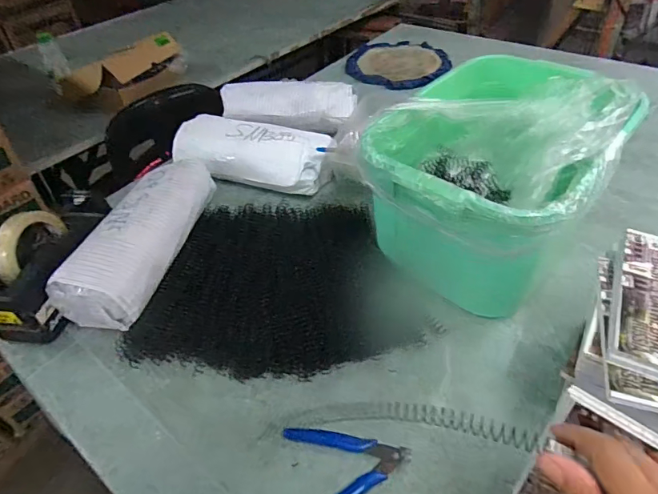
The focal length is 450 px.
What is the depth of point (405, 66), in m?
1.118
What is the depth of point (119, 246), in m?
0.584
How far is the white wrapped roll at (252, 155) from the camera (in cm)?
76.4
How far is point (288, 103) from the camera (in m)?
0.825
